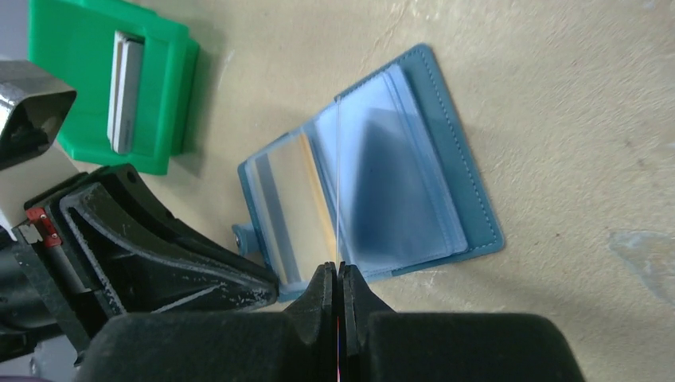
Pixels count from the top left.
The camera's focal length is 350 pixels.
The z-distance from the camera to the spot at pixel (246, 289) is 0.21 m.
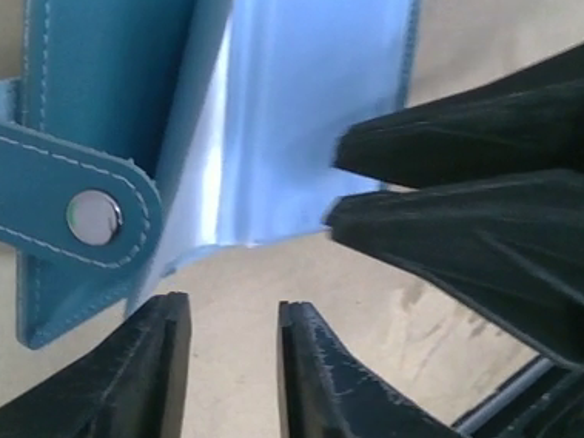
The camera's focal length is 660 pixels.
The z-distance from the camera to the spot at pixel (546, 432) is 0.44 m.
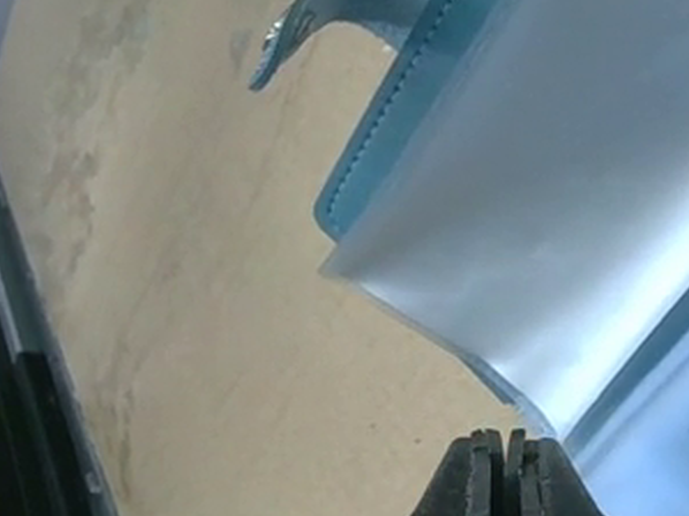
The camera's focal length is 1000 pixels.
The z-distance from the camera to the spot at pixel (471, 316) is 0.18 m.
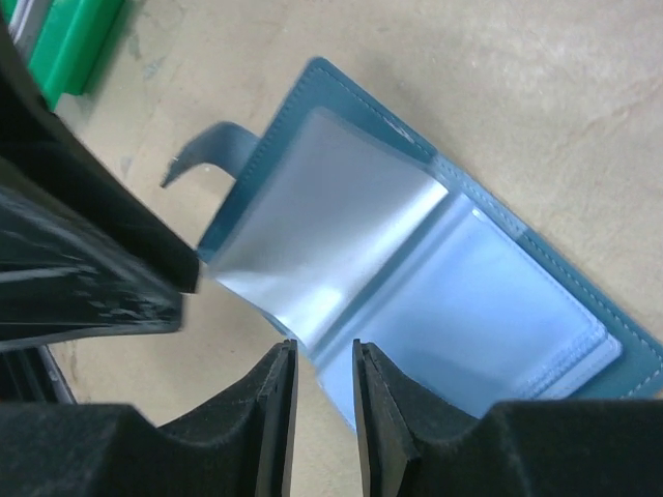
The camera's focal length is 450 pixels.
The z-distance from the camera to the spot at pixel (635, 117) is 0.14 m.
